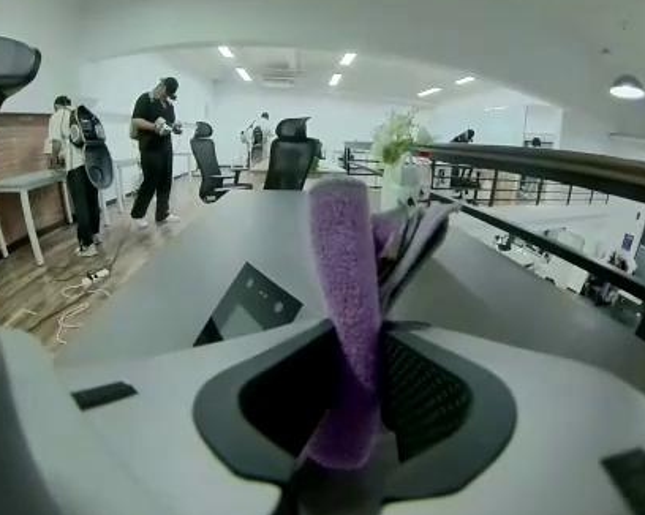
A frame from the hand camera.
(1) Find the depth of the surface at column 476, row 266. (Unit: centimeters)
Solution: about 45cm
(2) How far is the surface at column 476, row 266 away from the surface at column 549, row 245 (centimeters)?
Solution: about 23cm
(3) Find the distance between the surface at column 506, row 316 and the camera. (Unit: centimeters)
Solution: about 31cm
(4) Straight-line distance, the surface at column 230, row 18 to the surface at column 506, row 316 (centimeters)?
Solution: about 341cm
